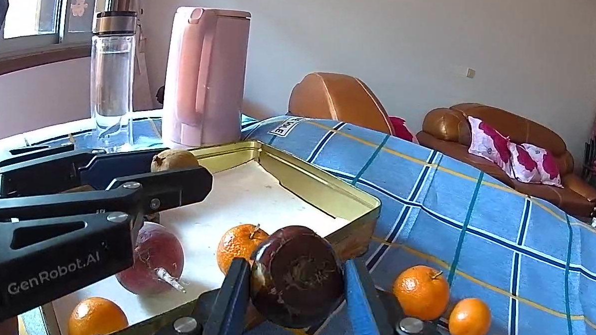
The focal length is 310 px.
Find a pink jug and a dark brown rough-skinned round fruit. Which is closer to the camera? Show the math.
Pink jug: at (206, 67), depth ~ 38.6 cm
Dark brown rough-skinned round fruit: at (298, 279), depth ~ 11.1 cm
Comparison: 11.1 < 38.6
Closer to the camera: dark brown rough-skinned round fruit
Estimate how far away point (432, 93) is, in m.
2.48
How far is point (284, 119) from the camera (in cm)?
52.0
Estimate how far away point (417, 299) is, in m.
0.20
